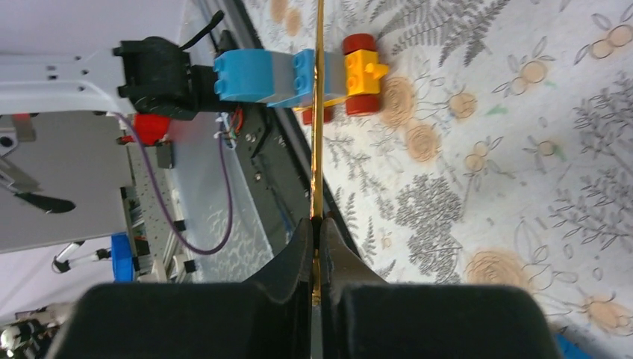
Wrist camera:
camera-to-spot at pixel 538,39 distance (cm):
18
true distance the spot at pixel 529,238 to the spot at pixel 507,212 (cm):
2
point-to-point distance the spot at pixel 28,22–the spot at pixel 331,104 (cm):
61
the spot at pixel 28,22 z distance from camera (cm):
56
